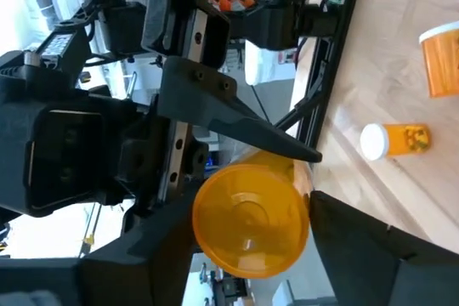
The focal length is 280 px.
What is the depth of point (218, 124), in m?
0.14
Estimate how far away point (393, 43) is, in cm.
37.5
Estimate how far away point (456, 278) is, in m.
0.04
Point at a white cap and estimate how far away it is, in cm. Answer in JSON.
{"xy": [374, 135], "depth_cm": 33.3}
